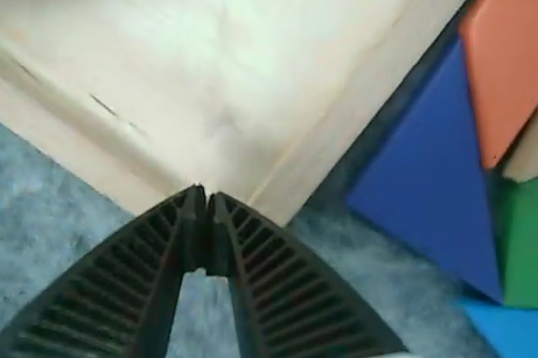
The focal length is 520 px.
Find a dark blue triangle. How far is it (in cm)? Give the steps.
Position in the image: (419, 190)
Edges: (354, 188), (482, 169)
Span in the image = √((482 − 354)² + (188 − 169)²) = 129 px
Real span ≈ 3.2 cm
Distance = focal length × real span / span in the image = 520 × 3.2 / 129 = 12.9 cm
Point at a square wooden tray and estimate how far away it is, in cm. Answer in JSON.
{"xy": [225, 62], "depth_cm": 12.8}
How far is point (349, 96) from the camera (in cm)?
13.0
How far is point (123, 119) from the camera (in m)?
0.132
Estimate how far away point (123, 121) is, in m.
0.132
